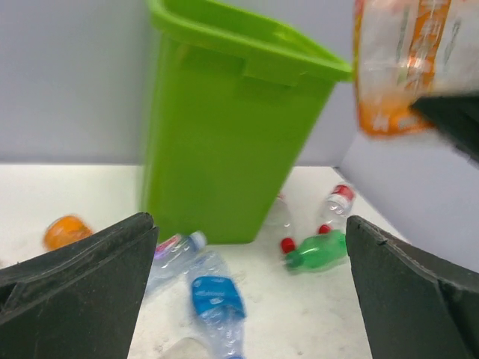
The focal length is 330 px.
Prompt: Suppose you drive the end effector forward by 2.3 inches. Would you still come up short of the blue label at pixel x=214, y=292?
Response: Yes

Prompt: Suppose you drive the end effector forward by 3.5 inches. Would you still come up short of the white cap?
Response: Yes

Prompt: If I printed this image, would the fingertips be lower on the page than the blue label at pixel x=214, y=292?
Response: No.

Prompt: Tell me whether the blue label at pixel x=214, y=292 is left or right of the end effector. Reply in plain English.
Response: Left, judging by the image.

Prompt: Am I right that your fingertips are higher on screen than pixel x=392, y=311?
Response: Yes.

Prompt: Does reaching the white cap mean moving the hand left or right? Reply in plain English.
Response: For the white cap, it's left.

